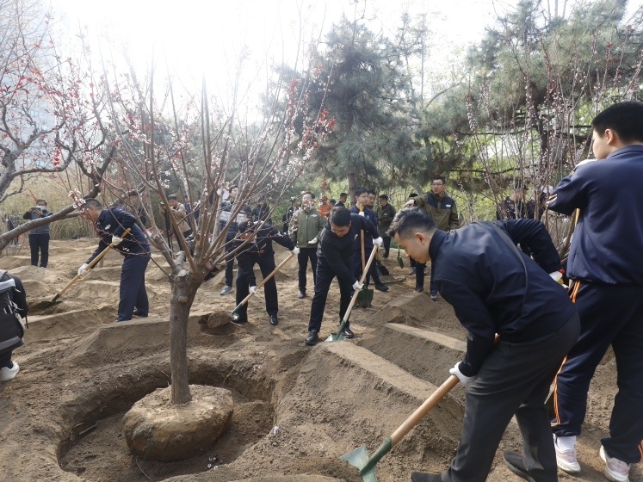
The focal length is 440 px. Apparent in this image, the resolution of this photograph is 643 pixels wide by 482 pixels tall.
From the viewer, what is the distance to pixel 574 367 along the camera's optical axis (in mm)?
2451

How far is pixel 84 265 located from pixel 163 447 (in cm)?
374

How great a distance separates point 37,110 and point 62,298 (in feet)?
9.93

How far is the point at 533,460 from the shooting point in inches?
87.9

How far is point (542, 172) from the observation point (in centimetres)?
391

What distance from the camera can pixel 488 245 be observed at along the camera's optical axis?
2.06 meters

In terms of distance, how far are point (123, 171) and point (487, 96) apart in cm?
443

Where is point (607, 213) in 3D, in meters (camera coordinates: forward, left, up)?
(2.31, -1.50, 0.14)

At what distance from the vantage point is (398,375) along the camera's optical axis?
3432 millimetres

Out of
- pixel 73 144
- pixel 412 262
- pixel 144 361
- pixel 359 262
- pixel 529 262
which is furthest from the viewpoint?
pixel 412 262

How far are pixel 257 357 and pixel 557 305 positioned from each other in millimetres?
3268

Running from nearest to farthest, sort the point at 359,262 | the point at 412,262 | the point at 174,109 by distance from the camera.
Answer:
the point at 174,109
the point at 359,262
the point at 412,262

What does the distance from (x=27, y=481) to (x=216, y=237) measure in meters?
1.88

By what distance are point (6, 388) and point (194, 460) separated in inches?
75.2

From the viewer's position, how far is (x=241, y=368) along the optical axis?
4491 mm

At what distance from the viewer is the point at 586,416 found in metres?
3.34

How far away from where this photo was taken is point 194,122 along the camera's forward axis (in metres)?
4.06

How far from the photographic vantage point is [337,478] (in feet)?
8.00

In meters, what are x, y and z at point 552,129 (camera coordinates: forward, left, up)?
(4.65, -2.44, 1.18)

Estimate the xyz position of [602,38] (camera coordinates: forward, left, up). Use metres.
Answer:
(5.59, -3.58, 2.58)

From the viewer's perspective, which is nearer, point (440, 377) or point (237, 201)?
point (237, 201)

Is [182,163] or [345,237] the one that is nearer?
[182,163]

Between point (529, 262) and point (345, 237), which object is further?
point (345, 237)
